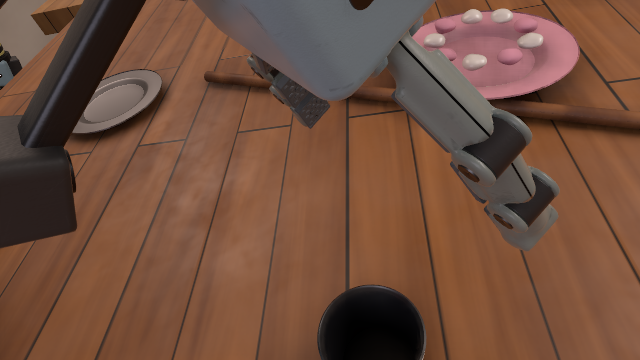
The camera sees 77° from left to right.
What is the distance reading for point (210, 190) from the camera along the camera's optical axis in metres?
0.38

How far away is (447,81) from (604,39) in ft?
1.36

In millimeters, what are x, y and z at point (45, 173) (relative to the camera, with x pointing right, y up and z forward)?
(-61, 1, 90)

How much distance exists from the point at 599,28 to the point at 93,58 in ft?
1.66

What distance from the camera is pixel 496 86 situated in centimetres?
37.0

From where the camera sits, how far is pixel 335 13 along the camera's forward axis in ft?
0.28

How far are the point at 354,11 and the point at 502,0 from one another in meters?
0.52

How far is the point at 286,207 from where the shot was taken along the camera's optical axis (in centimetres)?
34.8

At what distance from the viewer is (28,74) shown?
665 mm

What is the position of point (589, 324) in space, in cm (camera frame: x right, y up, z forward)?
(15.7, -8.4, 23.6)

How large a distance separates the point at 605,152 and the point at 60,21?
1.05m

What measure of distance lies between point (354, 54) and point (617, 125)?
33.2 centimetres

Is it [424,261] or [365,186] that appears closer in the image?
[424,261]

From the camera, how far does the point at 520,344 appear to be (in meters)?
0.24

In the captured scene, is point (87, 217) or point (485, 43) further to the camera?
point (485, 43)

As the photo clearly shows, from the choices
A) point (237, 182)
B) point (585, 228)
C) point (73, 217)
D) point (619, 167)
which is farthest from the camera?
point (237, 182)

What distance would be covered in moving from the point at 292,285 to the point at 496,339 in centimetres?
13.7

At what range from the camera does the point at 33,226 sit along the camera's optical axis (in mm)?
96

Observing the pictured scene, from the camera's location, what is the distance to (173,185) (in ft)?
1.31

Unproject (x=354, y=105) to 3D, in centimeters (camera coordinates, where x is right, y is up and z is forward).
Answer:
(3.6, 7.9, 42.6)

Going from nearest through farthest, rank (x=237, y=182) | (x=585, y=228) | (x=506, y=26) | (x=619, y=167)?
(x=585, y=228), (x=619, y=167), (x=237, y=182), (x=506, y=26)

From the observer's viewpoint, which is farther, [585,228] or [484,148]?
[585,228]

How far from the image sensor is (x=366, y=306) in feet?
0.78
